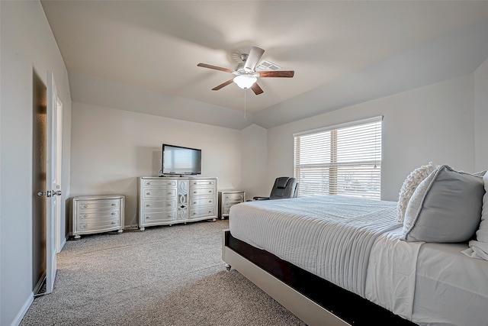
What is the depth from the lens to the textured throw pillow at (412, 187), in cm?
132.9
